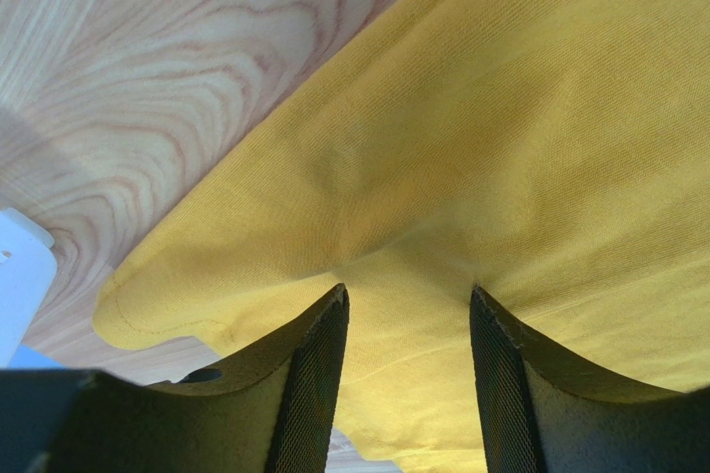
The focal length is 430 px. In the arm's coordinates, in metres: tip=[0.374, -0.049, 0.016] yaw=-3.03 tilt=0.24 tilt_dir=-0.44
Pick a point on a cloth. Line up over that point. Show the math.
Cloth: at (554, 150)
Spot straight below the gripper: (408, 292)
Gap right in the picture ≈ 0.036 m
Gap up in the picture ≈ 0.060 m
Picture right, in the arm's axes = (cos(yaw), sin(yaw)) = (cos(-3.03), sin(-3.03)) = (-0.994, -0.111)
Picture up, in the arm's axes = (-sin(yaw), cos(yaw)) = (0.111, -0.994)
Move = gap right × picture right + gap up × picture up = 0.036 × (-0.994, -0.111) + 0.060 × (0.111, -0.994) = (-0.029, -0.064) m
Goal = tip + move = (0.374, -0.049) + (-0.029, -0.064) = (0.345, -0.113) m
Length of the move = √((-0.029)² + (-0.064)²) = 0.070 m
Lined up to begin with (within 0.02 m)? 0.070 ≥ 0.02, so no
